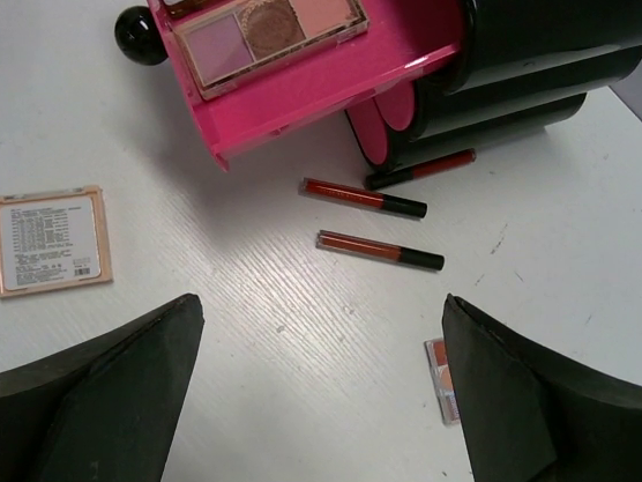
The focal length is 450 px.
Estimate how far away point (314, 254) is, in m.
0.356
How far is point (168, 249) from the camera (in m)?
0.332
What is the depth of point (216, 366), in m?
0.321
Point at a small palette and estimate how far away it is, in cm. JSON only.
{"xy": [434, 347], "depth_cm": 35.7}
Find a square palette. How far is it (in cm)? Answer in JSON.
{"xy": [306, 12], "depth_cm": 25.8}
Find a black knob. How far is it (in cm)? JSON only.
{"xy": [136, 32], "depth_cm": 24.1}
